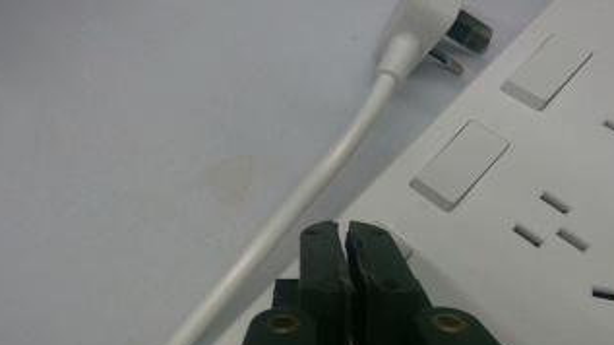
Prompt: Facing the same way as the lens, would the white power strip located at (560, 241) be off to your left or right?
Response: Right

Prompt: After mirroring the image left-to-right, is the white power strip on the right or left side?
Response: Left

